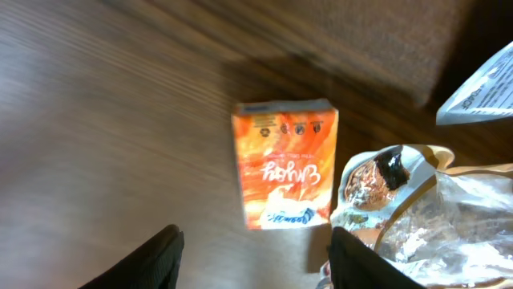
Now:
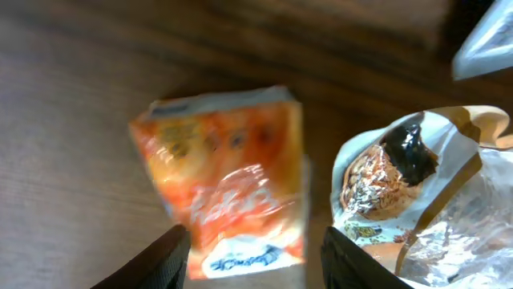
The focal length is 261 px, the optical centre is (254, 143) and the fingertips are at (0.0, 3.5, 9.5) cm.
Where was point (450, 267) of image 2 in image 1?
[409, 249]
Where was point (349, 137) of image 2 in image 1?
[355, 153]
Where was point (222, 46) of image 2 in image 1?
[292, 77]
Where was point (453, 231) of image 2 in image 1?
[414, 223]
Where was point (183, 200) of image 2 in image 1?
[260, 164]
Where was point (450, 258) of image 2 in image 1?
[410, 242]
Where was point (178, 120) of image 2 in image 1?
[265, 114]
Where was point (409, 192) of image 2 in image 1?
[389, 194]
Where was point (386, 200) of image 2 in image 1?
[374, 198]
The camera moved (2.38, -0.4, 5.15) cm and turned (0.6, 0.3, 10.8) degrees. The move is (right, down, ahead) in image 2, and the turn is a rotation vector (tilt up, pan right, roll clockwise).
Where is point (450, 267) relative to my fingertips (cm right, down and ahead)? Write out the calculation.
Match in image 1: (409, 249)
Lens distortion: small
With the camera's turn undone = (409, 249) rotated by (-0.6, -0.3, -10.8) degrees = (425, 221)
Shift in y = 221 - 267 = -46 px
Pixels from centre = 221 - 143 = 78 px
Depth = (focal length · move down - pixels from centre · move ahead) / shift = (261 · (-0.4) - 78 · 5.15) / (-46) = (-104.4 - 401.7) / (-46) = -506.1 / (-46) = 11.0 cm
Right of the camera ≈ 8.4 cm
Down from the camera ≈ 5.3 cm
From the fingertips = (right, down, depth) - fingertips = (8.4, 5.3, 11.0) - (0.0, 3.5, 9.5) = (8.4, 1.8, 1.5) cm
If I closed now, would that point be between the fingertips? no
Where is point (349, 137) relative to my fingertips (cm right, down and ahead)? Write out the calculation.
Match in image 1: (355, 153)
Lens distortion: small
With the camera's turn undone = (355, 153) rotated by (-0.6, -0.3, -10.8) degrees = (354, 137)
Shift in x = 354 - 349 = 5 px, too small to triangulate
Depth ≈ 11.2 cm
Right of the camera = (x - centre x) · depth / focal length = (349 - 254) · 11.2 / 261 = 4.1 cm
Down from the camera = (y - centre y) · depth / focal length = (137 - 143) · 11.2 / 261 = -0.3 cm
From the fingertips = (right, down, depth) - fingertips = (4.1, -0.3, 11.2) - (0.0, 3.5, 9.5) = (4.1, -3.8, 1.7) cm
If I closed now, would that point be between the fingertips? no
